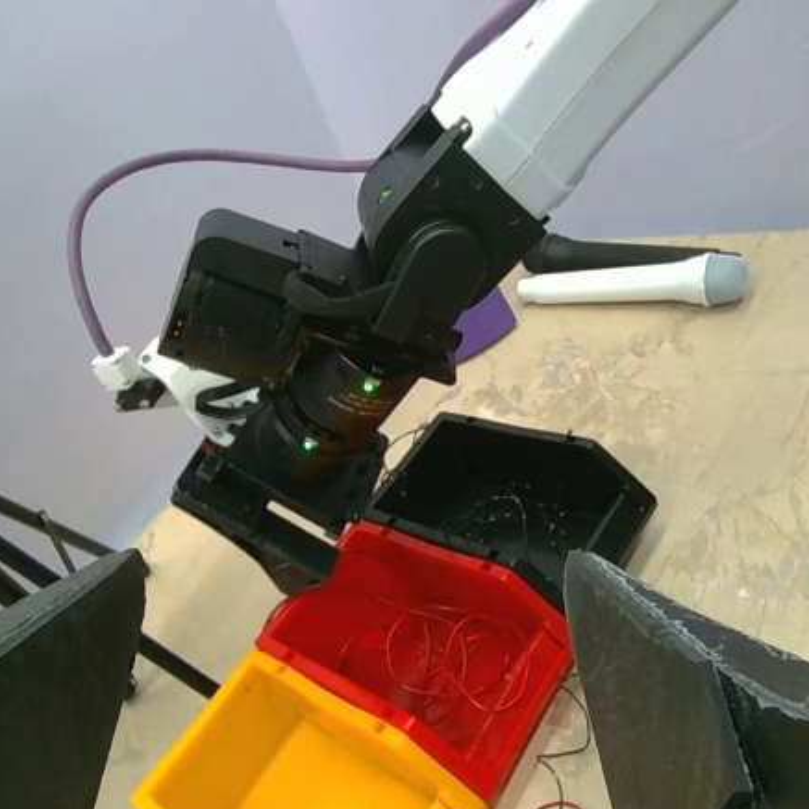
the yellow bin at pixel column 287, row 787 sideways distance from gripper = Left by 6.2 centimeters.
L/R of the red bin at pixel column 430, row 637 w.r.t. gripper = Right.
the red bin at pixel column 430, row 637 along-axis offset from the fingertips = 17.3 centimeters.
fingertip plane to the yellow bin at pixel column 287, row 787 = 7.6 centimeters.
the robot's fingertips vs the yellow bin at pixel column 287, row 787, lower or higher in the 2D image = Higher.
